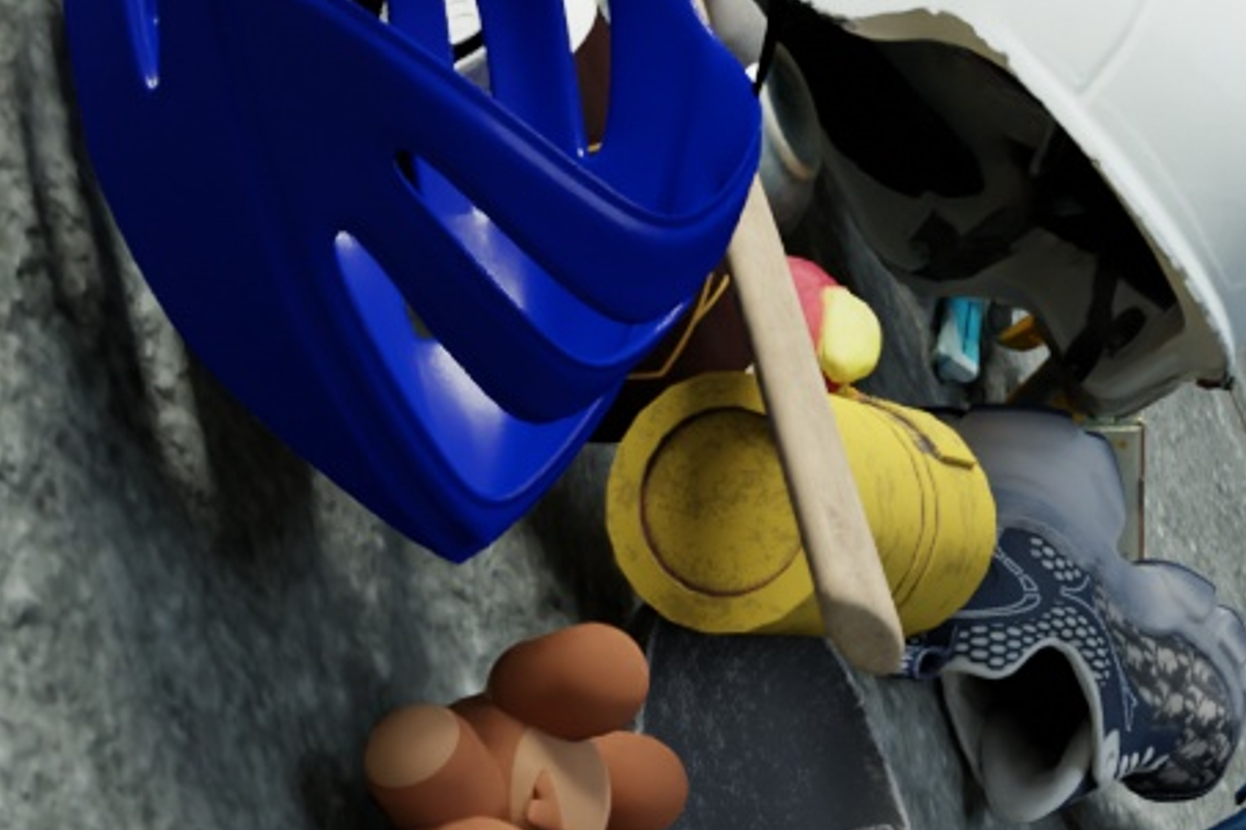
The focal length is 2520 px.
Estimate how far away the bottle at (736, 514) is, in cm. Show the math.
Endpoints: (604, 500), (997, 509)
Actual span ≈ 11.4 cm
Span in the image = √((997 − 604)² + (509 − 500)²) = 393 px
Distance = focal length × actual span / span in the image = 2520 × 11.4 / 393 = 73.1 cm
